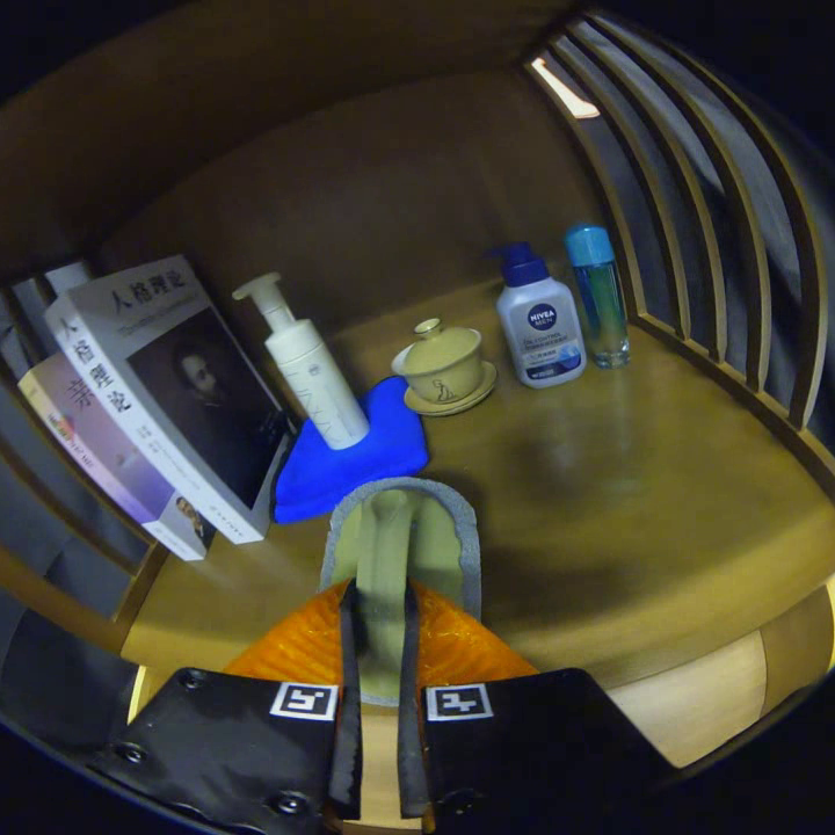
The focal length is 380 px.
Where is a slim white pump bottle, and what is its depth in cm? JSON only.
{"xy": [295, 346], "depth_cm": 28.1}
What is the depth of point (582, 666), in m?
0.122
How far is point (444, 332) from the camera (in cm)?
31.9
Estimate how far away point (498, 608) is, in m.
0.170
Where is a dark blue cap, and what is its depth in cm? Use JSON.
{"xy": [522, 268], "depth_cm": 24.9}
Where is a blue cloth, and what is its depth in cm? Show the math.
Location: (326, 471)
Endpoints: (276, 483), (419, 417)
Span in pixels = √((419 - 276)² + (483 - 417)²) = 157 px
Actual span ≈ 13.2 cm
Distance = focal length × actual span / span in pixels = 380 × 13.2 / 157 = 31.9 cm
